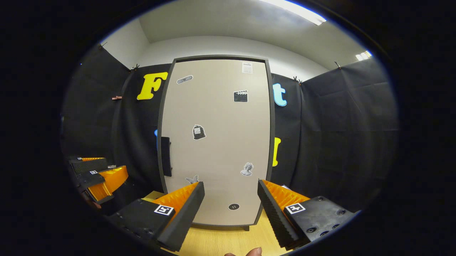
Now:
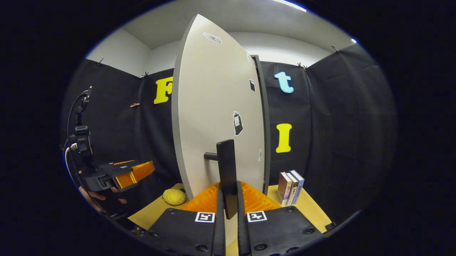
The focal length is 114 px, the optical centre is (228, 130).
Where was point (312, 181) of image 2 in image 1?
hidden
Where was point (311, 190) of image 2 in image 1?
hidden
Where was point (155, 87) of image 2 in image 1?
[142, 82]
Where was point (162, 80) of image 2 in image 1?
[151, 75]
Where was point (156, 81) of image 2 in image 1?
[145, 76]
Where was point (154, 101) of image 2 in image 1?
[138, 97]
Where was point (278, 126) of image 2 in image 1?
hidden
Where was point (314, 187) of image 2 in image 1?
hidden
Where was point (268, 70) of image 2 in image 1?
hidden
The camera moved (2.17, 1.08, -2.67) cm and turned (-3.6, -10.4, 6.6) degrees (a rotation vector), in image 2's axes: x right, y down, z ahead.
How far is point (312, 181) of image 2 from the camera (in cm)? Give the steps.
Match in image 1: hidden, so can't triangulate
Estimated depth ≈ 76.5 cm
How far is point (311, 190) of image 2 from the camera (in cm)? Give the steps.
Match in image 1: hidden, so can't triangulate
Estimated depth ≈ 73.9 cm
